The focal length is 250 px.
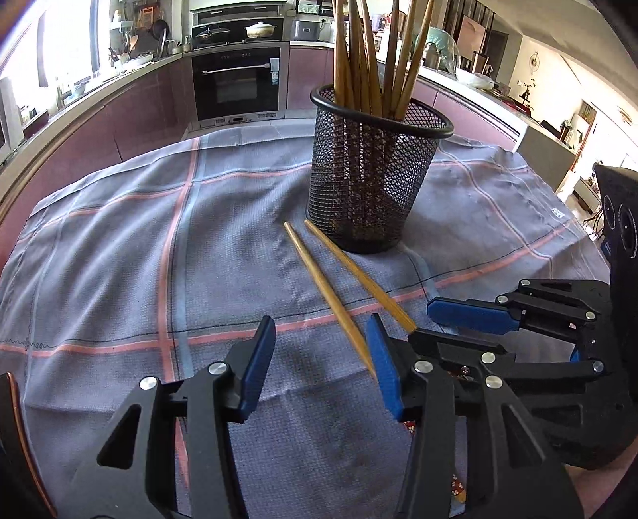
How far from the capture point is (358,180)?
131mm

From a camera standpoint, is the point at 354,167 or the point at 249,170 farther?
the point at 249,170

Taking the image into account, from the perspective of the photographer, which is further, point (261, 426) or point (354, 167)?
point (354, 167)

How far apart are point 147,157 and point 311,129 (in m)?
0.202

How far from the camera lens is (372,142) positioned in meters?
0.110

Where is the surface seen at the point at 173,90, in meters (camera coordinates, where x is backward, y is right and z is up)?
(-1.232, -1.078, 1.219)

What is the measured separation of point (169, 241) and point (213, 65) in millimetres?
2121

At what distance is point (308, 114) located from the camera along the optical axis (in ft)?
6.679

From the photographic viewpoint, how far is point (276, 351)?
0.121 metres

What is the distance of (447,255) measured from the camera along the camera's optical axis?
0.576 feet

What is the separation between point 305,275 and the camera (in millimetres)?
153

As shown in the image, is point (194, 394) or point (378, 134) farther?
point (378, 134)

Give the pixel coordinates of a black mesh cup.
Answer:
[367,176]

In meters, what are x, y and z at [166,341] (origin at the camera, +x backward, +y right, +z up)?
(-0.112, -0.087, -0.047)

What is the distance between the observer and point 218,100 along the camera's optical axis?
1667 millimetres

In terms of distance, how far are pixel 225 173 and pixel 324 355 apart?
181 millimetres

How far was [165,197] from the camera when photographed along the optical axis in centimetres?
18.2

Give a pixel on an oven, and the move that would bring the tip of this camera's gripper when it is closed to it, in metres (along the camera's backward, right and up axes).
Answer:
[239, 80], offset (-1.449, -0.680, 1.523)

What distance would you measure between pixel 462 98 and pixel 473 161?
22.94 inches
